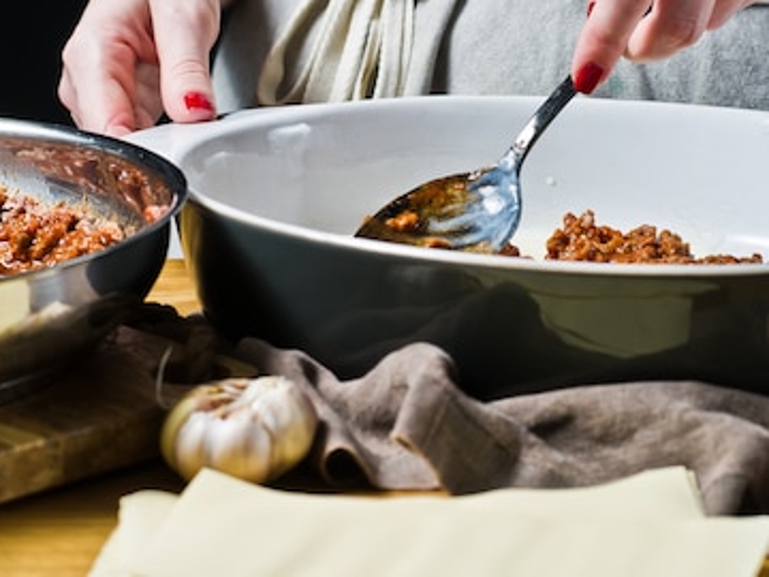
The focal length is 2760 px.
camera range to the metal spoon (m) = 1.14
the spot at pixel [75, 148] camera depth (m) = 1.07
the spot at pixel [148, 191] depth (m) = 1.04
